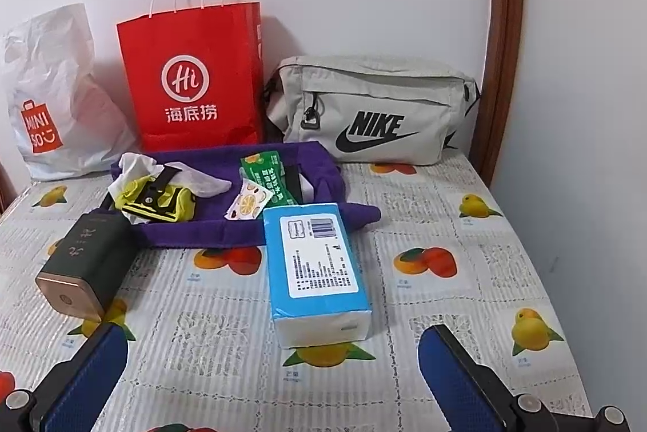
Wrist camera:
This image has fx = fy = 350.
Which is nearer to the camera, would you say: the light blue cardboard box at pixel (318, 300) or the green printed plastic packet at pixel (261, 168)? the light blue cardboard box
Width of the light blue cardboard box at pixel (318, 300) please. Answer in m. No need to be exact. roughly 0.09 m
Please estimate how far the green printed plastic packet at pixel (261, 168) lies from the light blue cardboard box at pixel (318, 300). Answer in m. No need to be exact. roughly 0.25 m
